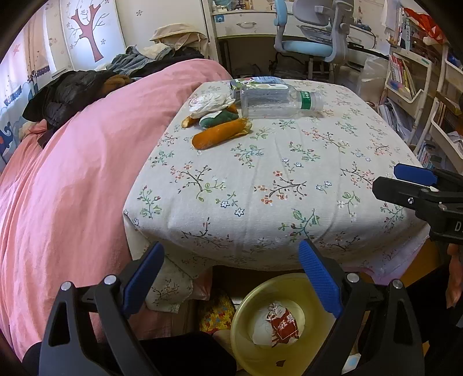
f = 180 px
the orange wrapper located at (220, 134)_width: 0.028 metres
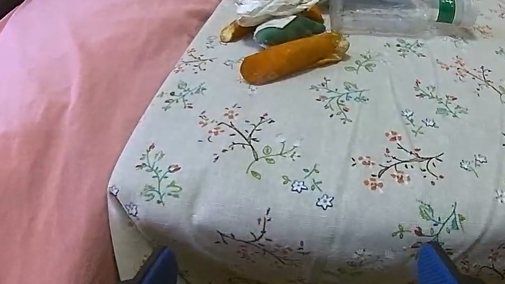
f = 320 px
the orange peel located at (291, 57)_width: 0.028 metres
